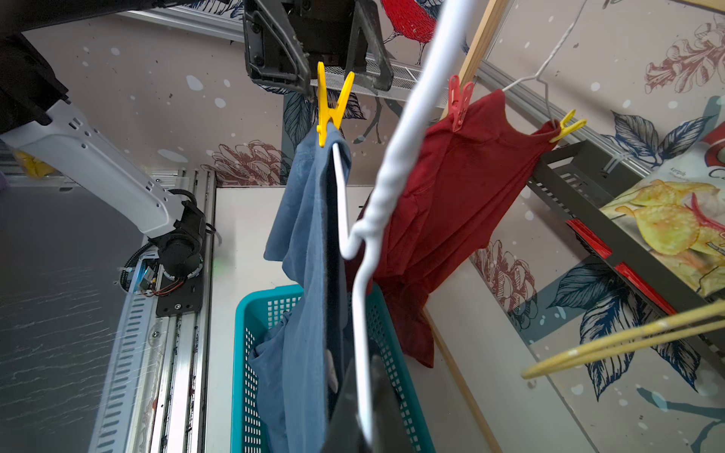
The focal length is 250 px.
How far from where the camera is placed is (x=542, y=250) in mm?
657

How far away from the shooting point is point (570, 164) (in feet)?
1.75

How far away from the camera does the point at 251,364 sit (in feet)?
1.25

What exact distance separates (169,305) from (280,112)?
0.50 meters

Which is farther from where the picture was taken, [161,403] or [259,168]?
[259,168]

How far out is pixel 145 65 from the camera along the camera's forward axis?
0.55m

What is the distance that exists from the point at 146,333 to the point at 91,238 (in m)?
0.25

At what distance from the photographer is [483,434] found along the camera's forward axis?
0.49 metres

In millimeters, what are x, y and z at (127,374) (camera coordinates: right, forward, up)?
(-384, 412, -228)

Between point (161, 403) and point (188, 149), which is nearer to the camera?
point (161, 403)

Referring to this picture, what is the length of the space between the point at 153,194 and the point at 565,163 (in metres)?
0.77

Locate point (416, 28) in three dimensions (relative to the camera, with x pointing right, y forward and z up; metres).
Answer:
(0.138, 0.664, 0.477)

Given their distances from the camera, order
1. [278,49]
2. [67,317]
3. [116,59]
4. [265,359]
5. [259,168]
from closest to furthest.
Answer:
[278,49] → [265,359] → [67,317] → [116,59] → [259,168]

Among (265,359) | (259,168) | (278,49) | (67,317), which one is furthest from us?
(259,168)

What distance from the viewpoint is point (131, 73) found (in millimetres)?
547

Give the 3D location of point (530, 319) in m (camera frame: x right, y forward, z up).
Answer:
(0.450, 0.685, -0.241)

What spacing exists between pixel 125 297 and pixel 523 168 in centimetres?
78.4

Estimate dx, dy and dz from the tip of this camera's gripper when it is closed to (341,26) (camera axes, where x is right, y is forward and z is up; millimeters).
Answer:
(-22, 141, 222)

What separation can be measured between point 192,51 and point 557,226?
925mm

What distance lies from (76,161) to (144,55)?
34.6cm

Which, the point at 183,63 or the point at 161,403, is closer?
the point at 161,403

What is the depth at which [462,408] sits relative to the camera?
510mm

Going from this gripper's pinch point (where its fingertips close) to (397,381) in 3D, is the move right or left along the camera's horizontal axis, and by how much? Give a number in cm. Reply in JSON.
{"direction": "right", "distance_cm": 5.6}

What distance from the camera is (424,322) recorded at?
599mm

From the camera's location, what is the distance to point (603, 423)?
21.71 inches

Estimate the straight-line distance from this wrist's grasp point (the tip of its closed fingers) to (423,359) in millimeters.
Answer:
514

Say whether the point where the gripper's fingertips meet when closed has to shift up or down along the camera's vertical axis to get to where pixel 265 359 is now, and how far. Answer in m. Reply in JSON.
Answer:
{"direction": "down", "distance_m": 0.138}
